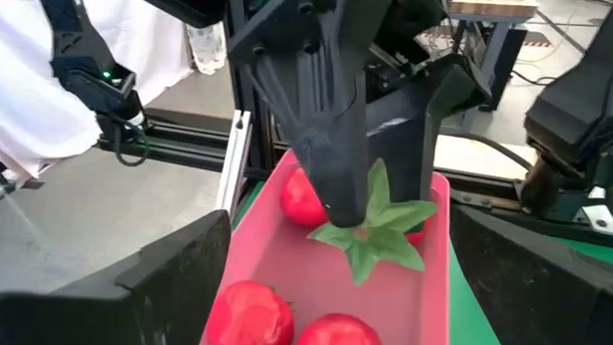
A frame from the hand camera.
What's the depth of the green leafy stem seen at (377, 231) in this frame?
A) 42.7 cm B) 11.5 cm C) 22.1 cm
B)
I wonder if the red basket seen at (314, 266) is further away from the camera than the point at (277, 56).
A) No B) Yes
B)
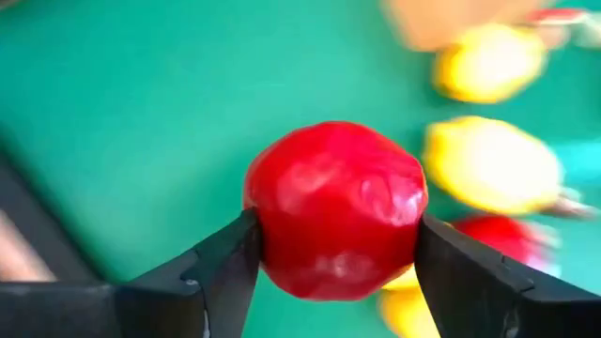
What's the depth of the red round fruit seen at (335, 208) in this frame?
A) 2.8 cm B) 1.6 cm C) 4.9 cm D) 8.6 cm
D)
